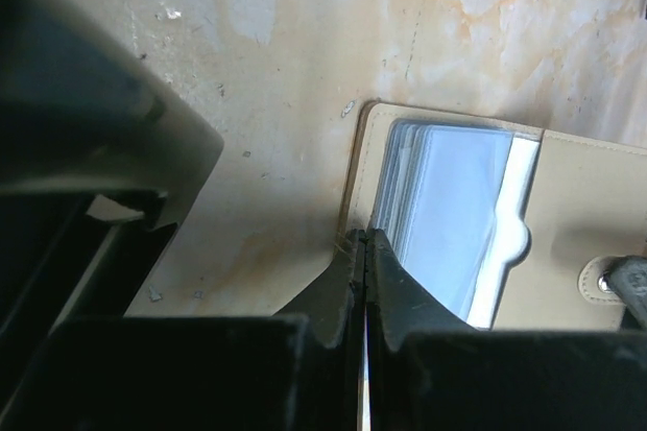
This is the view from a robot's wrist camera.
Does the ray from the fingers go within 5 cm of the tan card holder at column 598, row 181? No.
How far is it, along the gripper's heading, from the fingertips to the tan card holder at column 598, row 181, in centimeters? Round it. Roughly 4 cm.
